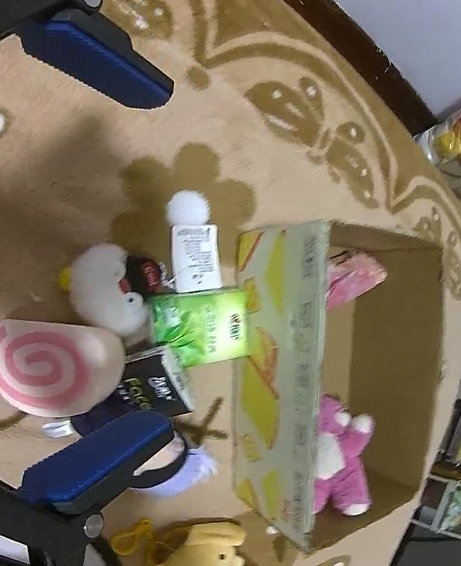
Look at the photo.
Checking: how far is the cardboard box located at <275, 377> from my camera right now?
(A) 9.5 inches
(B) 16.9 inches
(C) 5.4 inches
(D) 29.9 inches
(A)
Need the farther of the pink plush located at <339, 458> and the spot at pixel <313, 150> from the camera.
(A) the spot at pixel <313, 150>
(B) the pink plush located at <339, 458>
(A)
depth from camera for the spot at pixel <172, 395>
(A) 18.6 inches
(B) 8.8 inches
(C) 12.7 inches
(B)
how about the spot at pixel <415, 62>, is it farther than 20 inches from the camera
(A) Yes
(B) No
(A)
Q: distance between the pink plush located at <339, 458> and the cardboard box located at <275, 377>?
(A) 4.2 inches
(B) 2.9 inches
(A)
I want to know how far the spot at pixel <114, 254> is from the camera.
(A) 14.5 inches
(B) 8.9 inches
(B)
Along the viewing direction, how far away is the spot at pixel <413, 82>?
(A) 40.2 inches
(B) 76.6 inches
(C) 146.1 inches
(A)
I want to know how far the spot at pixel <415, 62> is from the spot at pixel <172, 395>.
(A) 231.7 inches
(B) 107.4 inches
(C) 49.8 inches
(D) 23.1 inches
(C)
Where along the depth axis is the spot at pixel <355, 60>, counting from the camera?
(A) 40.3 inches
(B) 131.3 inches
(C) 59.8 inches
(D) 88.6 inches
(A)
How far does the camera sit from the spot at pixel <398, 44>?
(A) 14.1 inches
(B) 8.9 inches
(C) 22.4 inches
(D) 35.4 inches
(D)
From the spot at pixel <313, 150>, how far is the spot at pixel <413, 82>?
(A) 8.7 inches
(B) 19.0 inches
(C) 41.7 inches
(C)
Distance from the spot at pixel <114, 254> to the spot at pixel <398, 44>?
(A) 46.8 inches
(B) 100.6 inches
(A)
